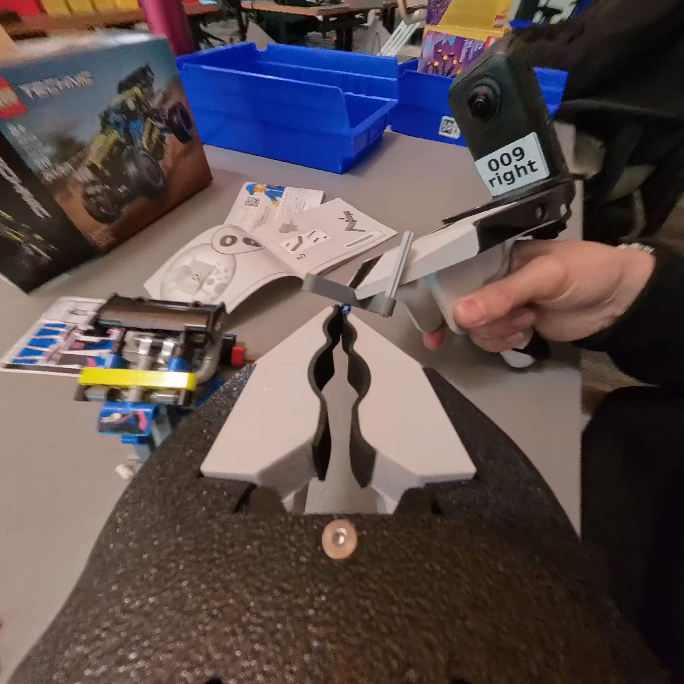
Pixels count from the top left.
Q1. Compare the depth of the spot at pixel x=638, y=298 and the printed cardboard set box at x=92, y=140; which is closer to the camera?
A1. Comparing the spot at pixel x=638, y=298 with the printed cardboard set box at x=92, y=140, the nearer to the camera is the spot at pixel x=638, y=298.

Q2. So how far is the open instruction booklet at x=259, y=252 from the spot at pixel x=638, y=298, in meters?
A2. A string stretched from the open instruction booklet at x=259, y=252 to the spot at pixel x=638, y=298 would measure 0.290 m.

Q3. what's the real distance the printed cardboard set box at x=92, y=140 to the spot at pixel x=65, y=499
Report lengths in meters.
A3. Taking depth into account, the printed cardboard set box at x=92, y=140 and the spot at pixel x=65, y=499 are 0.298 m apart.

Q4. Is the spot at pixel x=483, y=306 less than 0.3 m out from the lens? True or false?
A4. True

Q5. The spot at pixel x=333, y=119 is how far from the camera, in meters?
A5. The distance between the camera and the spot at pixel x=333, y=119 comes out to 0.374 m.

